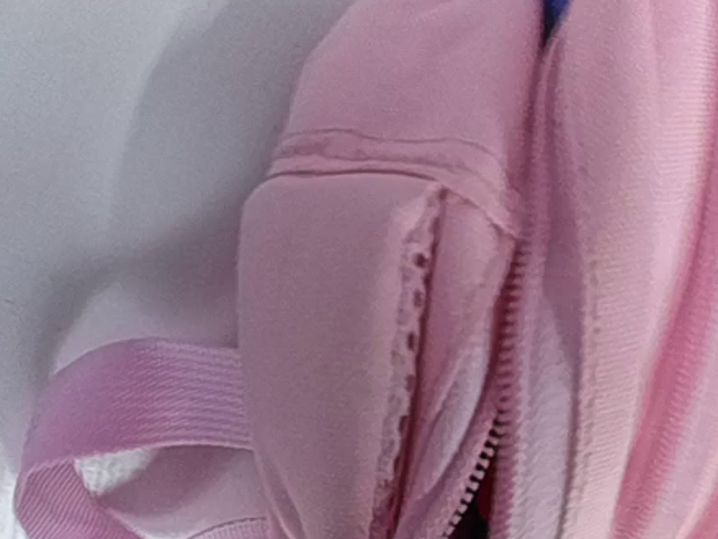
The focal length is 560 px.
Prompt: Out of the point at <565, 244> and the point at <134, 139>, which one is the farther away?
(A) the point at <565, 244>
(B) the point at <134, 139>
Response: B

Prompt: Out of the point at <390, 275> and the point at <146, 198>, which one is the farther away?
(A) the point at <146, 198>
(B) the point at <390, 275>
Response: A

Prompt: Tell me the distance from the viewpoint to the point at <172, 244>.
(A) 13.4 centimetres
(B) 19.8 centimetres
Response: A

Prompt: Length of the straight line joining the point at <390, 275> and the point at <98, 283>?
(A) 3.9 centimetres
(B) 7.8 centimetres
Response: B

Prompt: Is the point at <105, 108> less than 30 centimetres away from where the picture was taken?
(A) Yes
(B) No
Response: A

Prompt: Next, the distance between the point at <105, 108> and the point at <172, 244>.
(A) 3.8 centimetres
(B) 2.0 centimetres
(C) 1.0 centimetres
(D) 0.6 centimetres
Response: A

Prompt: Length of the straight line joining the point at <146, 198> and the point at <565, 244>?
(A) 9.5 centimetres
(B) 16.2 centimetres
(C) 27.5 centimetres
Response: A

